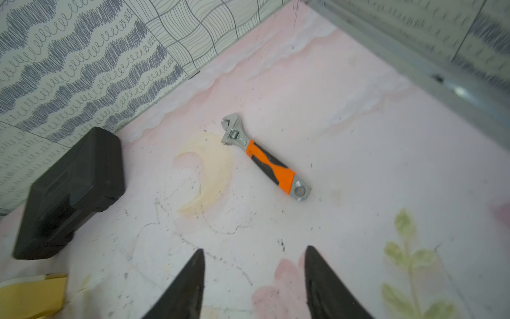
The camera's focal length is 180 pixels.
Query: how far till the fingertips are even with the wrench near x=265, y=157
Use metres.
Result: 0.174 metres
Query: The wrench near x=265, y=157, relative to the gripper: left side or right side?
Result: right
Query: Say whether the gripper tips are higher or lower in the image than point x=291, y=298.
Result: higher
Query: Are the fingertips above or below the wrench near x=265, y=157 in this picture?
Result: below
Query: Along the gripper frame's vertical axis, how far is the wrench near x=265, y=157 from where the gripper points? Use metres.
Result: down 0.032 metres
